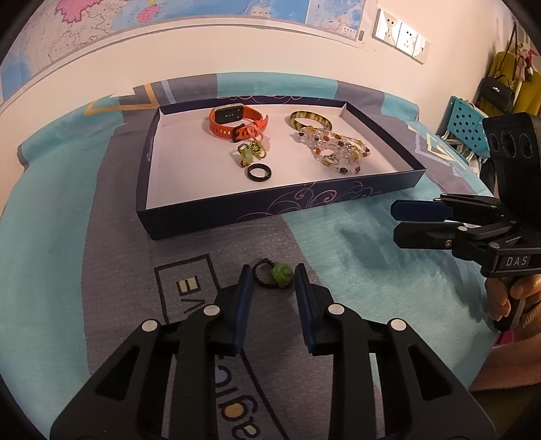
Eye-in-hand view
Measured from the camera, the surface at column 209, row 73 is 28.2 cm away.
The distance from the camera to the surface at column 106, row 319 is 9.0 cm.
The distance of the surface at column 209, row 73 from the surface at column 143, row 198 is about 28.2 cm.
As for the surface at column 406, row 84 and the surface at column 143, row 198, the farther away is the surface at column 406, row 84.
